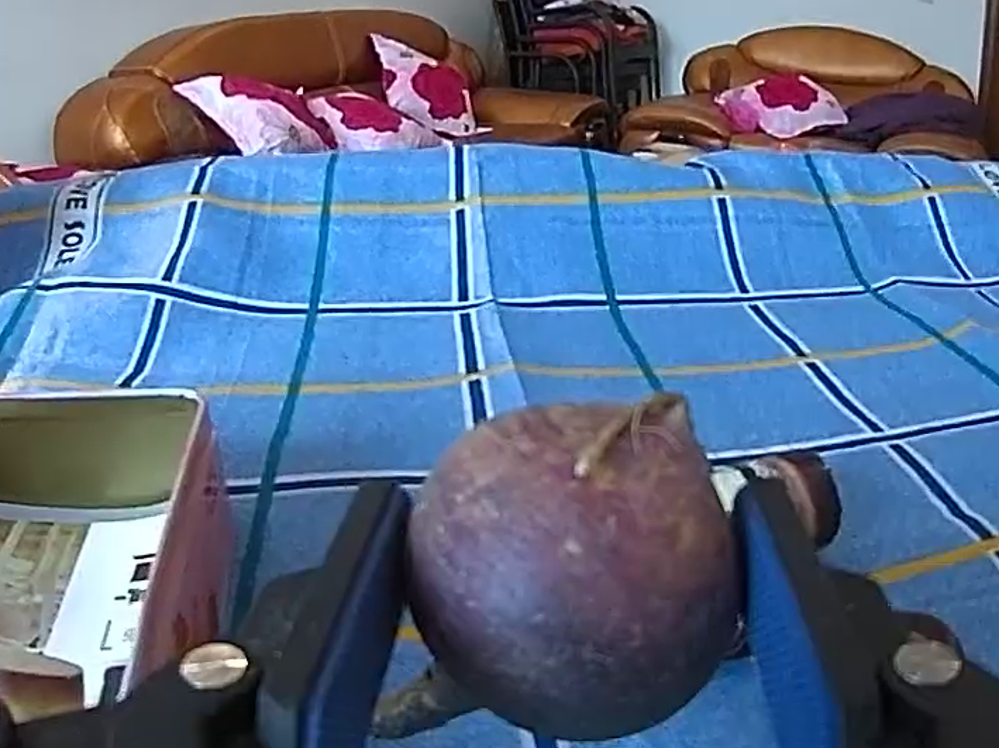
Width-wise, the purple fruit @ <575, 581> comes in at 0.041 metres.
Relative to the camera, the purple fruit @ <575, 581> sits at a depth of 0.093 metres.
